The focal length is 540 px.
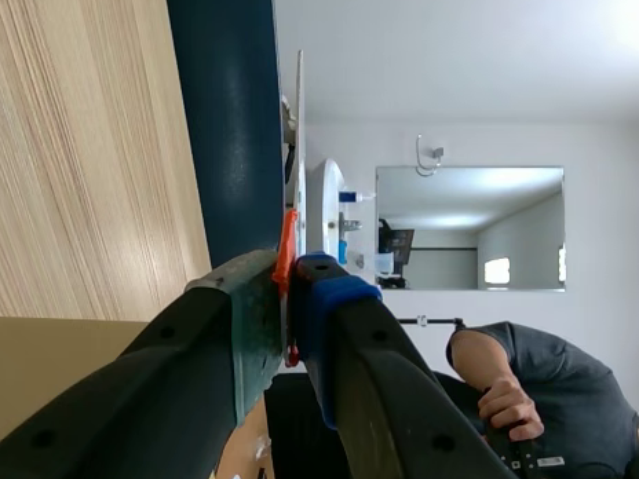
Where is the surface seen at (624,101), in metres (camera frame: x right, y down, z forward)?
(1.366, -0.620, 2.362)

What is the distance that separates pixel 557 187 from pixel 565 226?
8.04 inches

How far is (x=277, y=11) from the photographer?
1.819 m

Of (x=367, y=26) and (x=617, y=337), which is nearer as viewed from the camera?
(x=367, y=26)

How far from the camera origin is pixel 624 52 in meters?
1.945

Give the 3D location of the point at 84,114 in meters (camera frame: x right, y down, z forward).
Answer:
(-0.147, -0.078, 0.346)

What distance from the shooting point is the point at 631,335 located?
2.497 meters

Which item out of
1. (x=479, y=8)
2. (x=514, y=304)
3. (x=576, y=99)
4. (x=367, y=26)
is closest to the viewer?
(x=479, y=8)

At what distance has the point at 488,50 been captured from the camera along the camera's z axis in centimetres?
200.0

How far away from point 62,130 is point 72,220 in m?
0.054

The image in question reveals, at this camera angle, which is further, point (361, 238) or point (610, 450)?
point (361, 238)

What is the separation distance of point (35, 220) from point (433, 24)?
179.4 centimetres

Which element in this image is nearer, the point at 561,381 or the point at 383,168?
the point at 561,381

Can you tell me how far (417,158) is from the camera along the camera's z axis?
9.006 feet

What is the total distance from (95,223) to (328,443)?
2.679 feet

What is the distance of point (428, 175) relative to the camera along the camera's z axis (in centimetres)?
276.1

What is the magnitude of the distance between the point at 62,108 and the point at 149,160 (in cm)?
12.1

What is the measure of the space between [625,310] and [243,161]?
8.225 ft

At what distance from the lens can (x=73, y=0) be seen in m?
0.332

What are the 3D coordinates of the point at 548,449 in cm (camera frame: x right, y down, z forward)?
(42.9, 39.3, 97.1)

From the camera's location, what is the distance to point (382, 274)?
2.720 meters

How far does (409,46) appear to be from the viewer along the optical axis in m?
2.013

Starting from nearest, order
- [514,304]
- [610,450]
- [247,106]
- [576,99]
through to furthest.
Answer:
[247,106], [610,450], [576,99], [514,304]
